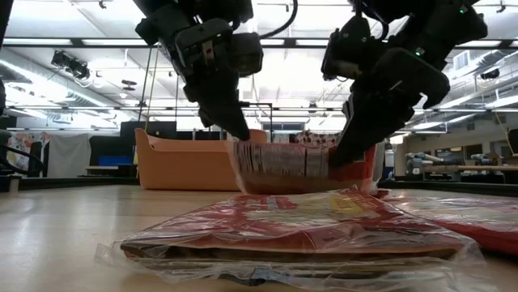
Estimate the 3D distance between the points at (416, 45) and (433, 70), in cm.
8.3
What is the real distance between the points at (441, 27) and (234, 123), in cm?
23.1
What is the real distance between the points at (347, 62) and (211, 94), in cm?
15.3
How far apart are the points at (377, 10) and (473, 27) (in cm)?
10.2
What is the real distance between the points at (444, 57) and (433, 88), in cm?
10.8
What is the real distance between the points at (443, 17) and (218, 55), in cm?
23.7
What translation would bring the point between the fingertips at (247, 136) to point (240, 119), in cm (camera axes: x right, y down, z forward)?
-0.7, -2.0, -0.7
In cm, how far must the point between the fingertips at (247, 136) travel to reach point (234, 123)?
2.2
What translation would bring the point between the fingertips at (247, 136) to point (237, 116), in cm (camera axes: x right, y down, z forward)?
-1.1, -2.3, -0.7
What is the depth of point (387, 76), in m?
0.202
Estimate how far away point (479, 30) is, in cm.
27.5
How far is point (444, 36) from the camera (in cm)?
26.0
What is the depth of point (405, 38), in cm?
26.9
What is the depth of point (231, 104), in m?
0.309
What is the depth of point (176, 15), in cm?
33.6
